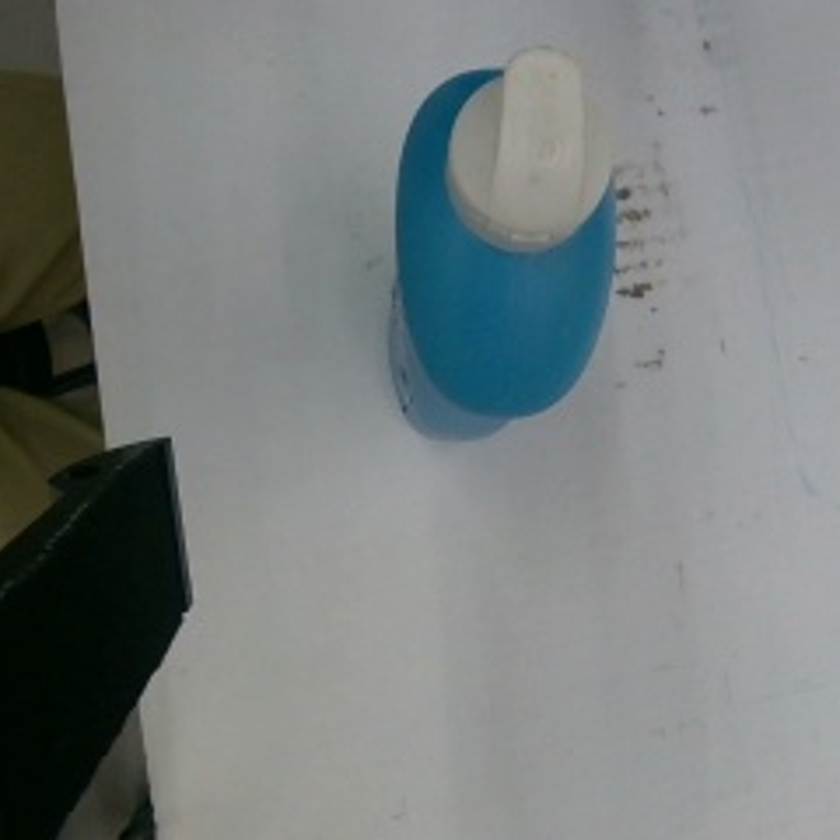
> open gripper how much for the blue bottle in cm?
4.9
